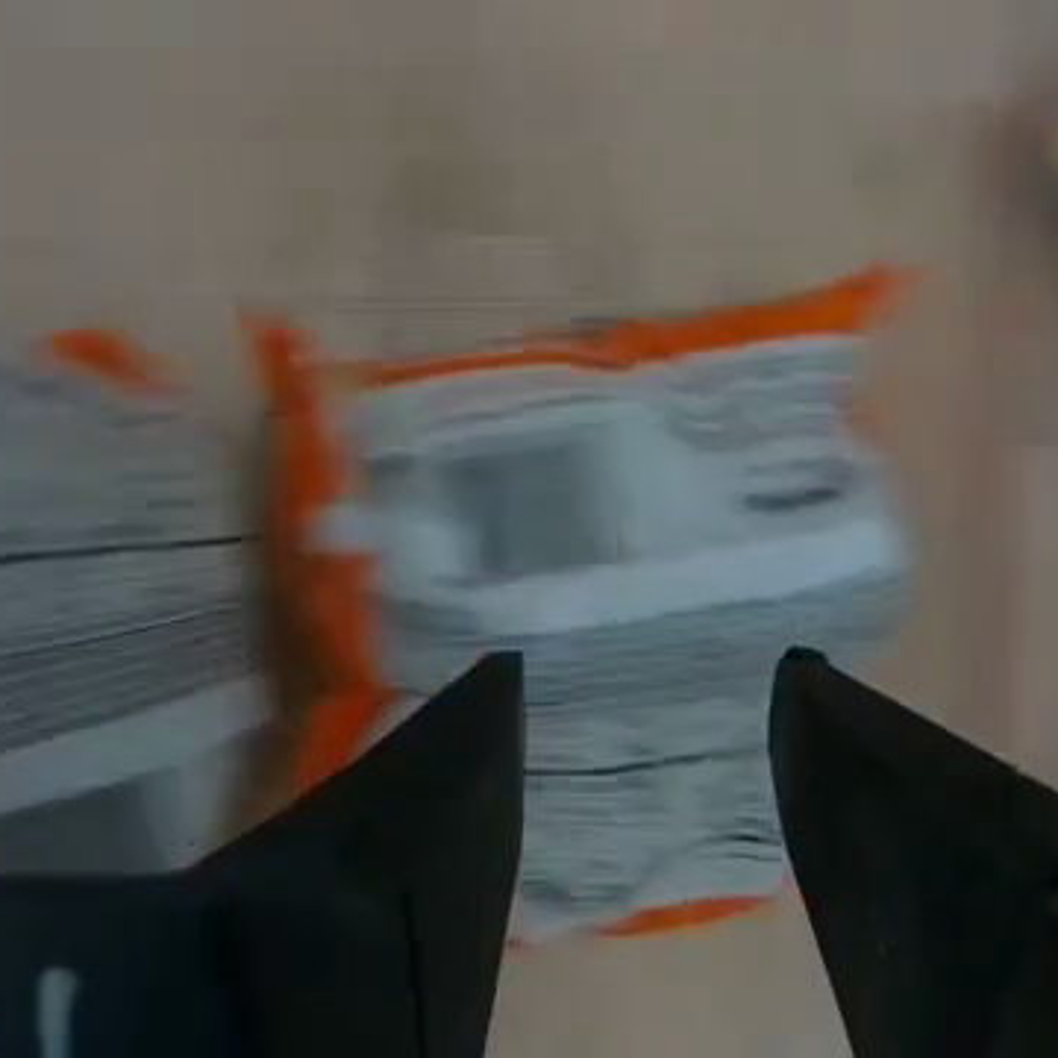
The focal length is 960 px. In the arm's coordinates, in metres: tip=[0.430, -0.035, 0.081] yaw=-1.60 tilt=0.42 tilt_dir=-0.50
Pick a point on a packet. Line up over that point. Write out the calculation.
Packet: at (515, 474)
Spot straight below the gripper: (542, 642)
Error right in the image: about -0.009 m
Error up in the image: about 0.032 m
Image right, in the arm's axes = (cos(yaw), sin(yaw)) = (cos(-1.60), sin(-1.60)) = (-0.029, -1.000)
Image up, in the arm's axes = (-sin(yaw), cos(yaw)) = (1.000, -0.029)
Move = error right * image right + error up * image up = -0.009 * (-0.029, -1.000) + 0.032 * (1.000, -0.029) = (0.032, 0.008) m
Target = tip + move = (0.430, -0.035) + (0.032, 0.008) = (0.462, -0.027) m
Length of the move = sqrt(0.032^2 + 0.008^2) = 0.033 m
Lined up before the move (within 0.02 m)? 0.033 >= 0.02, so no
